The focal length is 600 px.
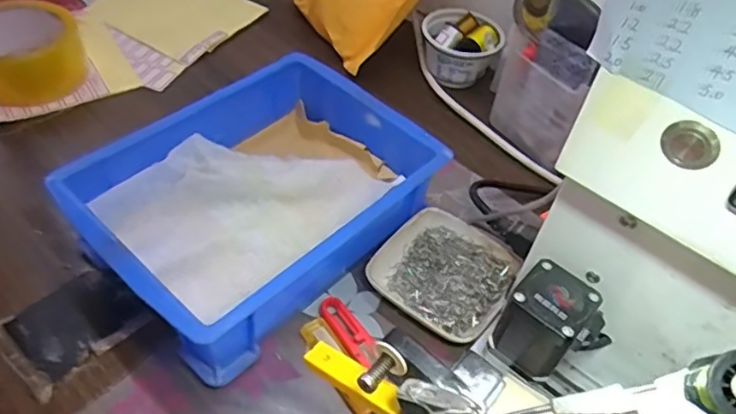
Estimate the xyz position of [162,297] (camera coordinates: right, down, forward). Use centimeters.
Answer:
(-12.4, 5.4, 36.0)

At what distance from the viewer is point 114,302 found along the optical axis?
0.434 m

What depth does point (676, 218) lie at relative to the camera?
25.4 cm

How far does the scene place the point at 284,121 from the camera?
55.7cm

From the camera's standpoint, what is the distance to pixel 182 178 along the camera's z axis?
0.475 metres

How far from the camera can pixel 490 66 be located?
2.042 ft

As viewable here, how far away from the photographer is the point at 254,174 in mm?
492

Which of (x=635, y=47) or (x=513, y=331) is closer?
(x=635, y=47)

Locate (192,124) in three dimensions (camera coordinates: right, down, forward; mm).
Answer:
(-139, -65, 472)

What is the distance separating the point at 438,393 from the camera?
0.269m

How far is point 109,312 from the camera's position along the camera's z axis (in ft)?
1.405

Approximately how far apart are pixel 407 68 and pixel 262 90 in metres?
0.195

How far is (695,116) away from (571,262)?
0.144 m

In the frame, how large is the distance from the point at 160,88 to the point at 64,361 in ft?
1.050

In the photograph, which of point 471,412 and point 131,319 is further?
point 131,319

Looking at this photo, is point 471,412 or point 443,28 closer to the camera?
point 471,412

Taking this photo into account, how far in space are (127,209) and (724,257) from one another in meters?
0.400

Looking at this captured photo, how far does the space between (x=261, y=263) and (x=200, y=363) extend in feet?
0.335

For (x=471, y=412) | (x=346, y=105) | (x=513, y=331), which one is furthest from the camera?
(x=346, y=105)

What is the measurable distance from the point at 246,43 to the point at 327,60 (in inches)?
4.39

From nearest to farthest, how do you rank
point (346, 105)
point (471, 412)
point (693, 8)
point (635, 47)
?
point (693, 8) < point (635, 47) < point (471, 412) < point (346, 105)

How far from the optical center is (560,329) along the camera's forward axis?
0.325 metres

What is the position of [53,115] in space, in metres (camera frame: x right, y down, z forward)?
(-0.298, -0.086, 0.567)
